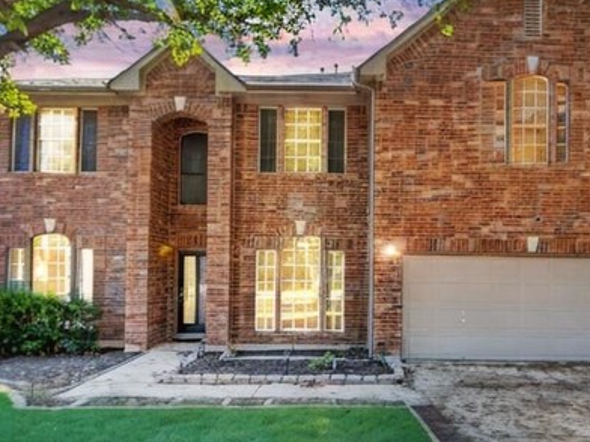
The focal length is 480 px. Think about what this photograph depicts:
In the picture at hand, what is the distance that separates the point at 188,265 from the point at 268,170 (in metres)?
3.44

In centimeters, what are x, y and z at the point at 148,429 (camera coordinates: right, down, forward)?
(-175, 251, 570)

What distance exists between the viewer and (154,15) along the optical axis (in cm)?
685

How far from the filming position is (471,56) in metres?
10.5

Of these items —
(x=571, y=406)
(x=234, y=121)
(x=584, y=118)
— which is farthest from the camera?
(x=234, y=121)

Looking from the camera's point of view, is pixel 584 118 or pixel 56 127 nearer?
pixel 584 118

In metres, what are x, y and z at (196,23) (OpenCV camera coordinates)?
(-1.58, -3.21, 8.24)

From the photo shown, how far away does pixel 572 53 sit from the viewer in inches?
407

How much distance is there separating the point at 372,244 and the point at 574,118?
17.1 ft

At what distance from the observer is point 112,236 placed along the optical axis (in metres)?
12.5

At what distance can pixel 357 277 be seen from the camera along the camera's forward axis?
463 inches

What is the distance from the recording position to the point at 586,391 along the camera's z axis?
756 centimetres

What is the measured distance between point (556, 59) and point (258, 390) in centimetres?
937

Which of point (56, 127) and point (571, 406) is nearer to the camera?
point (571, 406)

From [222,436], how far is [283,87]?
859cm

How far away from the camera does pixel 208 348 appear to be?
36.8ft

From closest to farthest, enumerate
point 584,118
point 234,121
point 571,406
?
point 571,406, point 584,118, point 234,121

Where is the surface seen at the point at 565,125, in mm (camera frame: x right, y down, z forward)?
(5957, -2096, 10223)

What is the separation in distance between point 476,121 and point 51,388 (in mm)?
9718

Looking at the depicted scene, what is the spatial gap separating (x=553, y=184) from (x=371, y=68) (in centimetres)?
468

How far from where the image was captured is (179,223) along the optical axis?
12.9 metres

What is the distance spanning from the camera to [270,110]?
12254 mm
